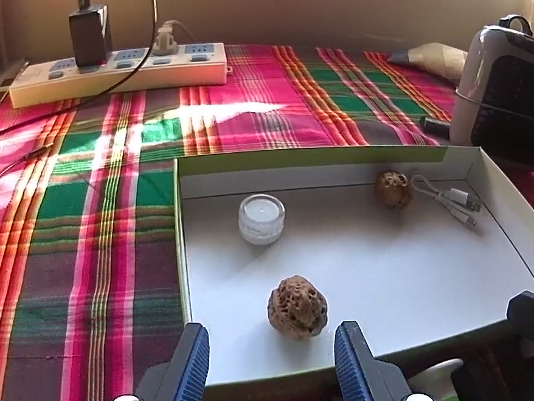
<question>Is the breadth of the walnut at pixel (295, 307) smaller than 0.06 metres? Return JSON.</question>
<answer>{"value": true}</answer>
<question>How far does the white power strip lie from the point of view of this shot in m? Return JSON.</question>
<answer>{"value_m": 0.364}</answer>
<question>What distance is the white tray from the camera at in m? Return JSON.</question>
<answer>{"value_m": 0.217}</answer>
